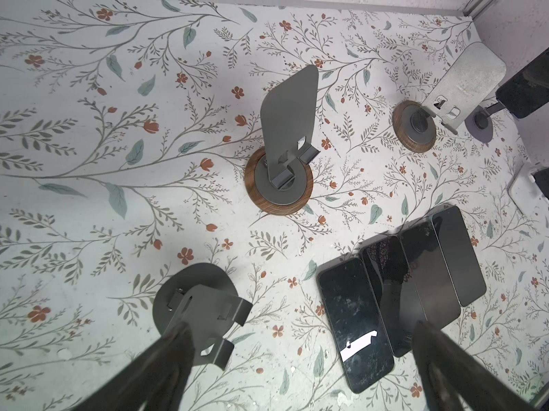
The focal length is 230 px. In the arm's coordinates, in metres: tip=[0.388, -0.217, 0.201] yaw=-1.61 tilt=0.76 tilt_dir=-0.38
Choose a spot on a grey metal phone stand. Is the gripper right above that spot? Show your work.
Grey metal phone stand: at (277, 173)
Going straight down, the gripper lands at: (254, 288)
Gap right in the picture ≈ 0.011 m
Gap up in the picture ≈ 0.115 m
Picture right, in the arm's axes = (cos(yaw), sin(yaw)) = (cos(-1.61), sin(-1.61)) = (-0.039, -0.999)
Picture up, in the arm's axes = (-sin(yaw), cos(yaw)) = (0.999, -0.039)
Move = gap right · picture right + gap up · picture up = 0.011 · (-0.039, -0.999) + 0.115 · (0.999, -0.039) = (0.114, -0.015) m
Target = tip + move = (0.388, -0.217) + (0.114, -0.015) = (0.502, -0.232) m
Distance to move = √(0.114² + (-0.015)²) = 0.115 m
Lined up (within 0.02 m)? 0.115 ≥ 0.02, so no
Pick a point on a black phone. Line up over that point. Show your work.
Black phone: at (451, 228)
Going straight down, the gripper lands at: (254, 288)
Gap right in the picture ≈ 0.321 m
Gap up in the picture ≈ 0.078 m
Picture right, in the arm's axes = (cos(yaw), sin(yaw)) = (cos(-1.61), sin(-1.61)) = (-0.039, -0.999)
Picture up, in the arm's axes = (-sin(yaw), cos(yaw)) = (0.999, -0.039)
Move = gap right · picture right + gap up · picture up = 0.321 · (-0.039, -0.999) + 0.078 · (0.999, -0.039) = (0.065, -0.324) m
Target = tip + move = (0.388, -0.217) + (0.065, -0.324) = (0.453, -0.541) m
Distance to move = √(0.065² + (-0.324)²) = 0.330 m
Already lined up (within 0.02 m)? 0.330 ≥ 0.02, so no
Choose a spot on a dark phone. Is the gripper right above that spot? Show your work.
Dark phone: at (348, 296)
Going straight down, the gripper lands at: (254, 288)
Gap right in the picture ≈ 0.122 m
Gap up in the picture ≈ -0.012 m
Picture right, in the arm's axes = (cos(yaw), sin(yaw)) = (cos(-1.61), sin(-1.61)) = (-0.039, -0.999)
Picture up, in the arm's axes = (-sin(yaw), cos(yaw)) = (0.999, -0.039)
Move = gap right · picture right + gap up · picture up = 0.122 · (-0.039, -0.999) + (-0.012) · (0.999, -0.039) = (-0.017, -0.121) m
Target = tip + move = (0.388, -0.217) + (-0.017, -0.121) = (0.371, -0.338) m
Distance to move = √((-0.017)² + (-0.121)²) = 0.122 m
Lined up (within 0.02 m)? 0.122 ≥ 0.02, so no
